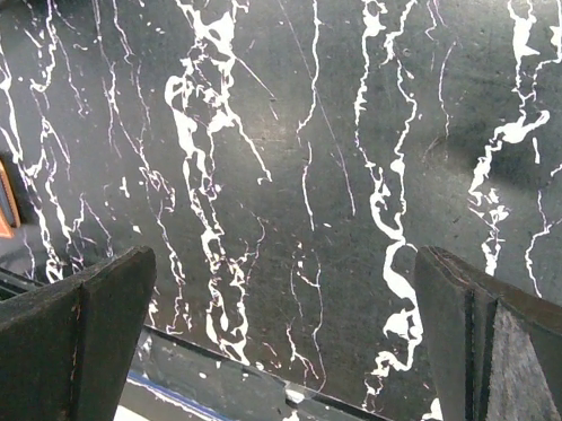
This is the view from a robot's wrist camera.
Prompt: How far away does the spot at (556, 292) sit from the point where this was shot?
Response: 8.0 inches

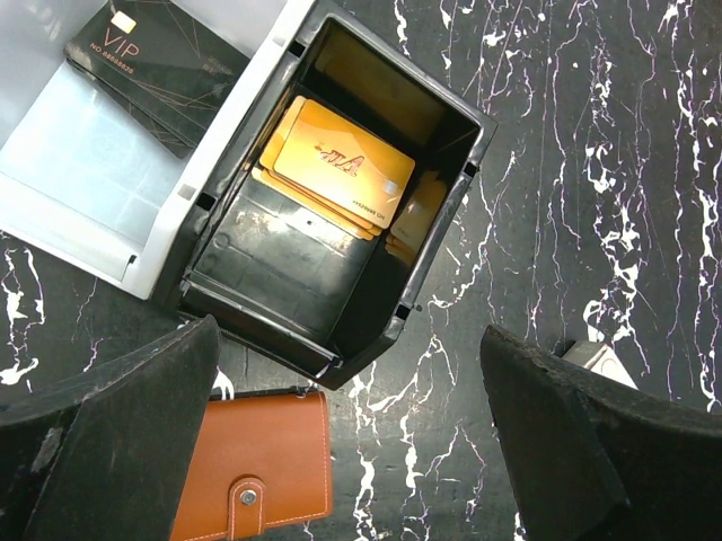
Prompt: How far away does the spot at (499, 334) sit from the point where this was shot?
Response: 5.2 inches

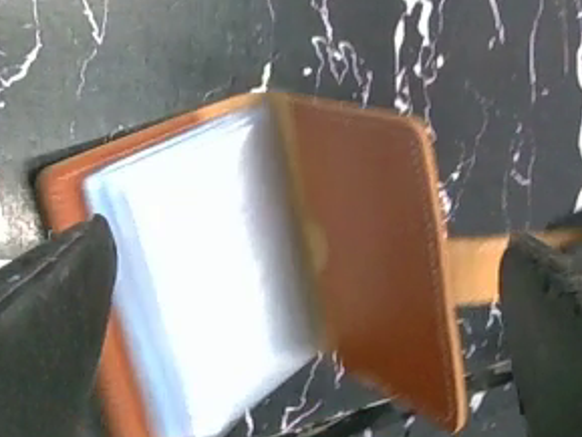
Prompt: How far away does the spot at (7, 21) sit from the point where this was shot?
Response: 8.4 inches

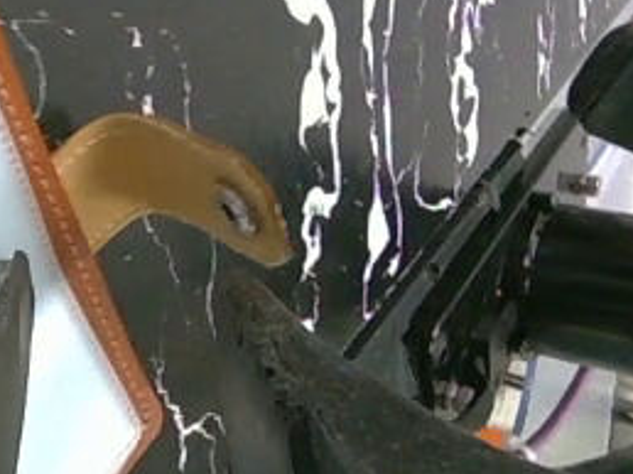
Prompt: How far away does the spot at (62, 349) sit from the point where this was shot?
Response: 6.4 inches

